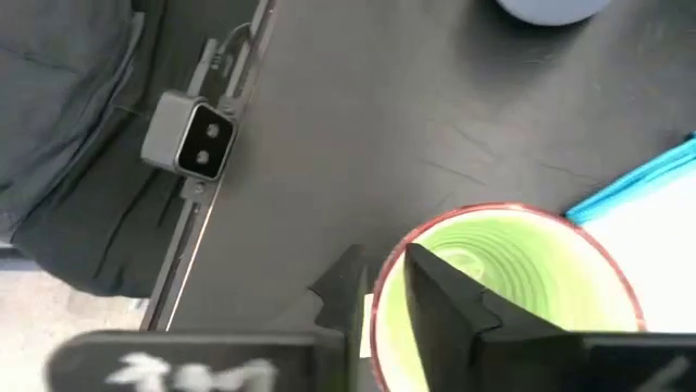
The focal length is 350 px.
How much should the hand move in the plane perpendicular to the gripper's axis to point right at the blue cloth at pixel [675, 162]? I need it in centimetres.
Right 16.4 cm, up 0.7 cm

Where is the green mug at pixel [542, 261] relative to my fingertips, in my own frame? I need it in centimetres.
Right 6.2 cm, down 1.3 cm, forward 1.9 cm

10 cm forward along the gripper axis — would that still leave it short of the blue cloth at pixel [675, 162]?
Nope

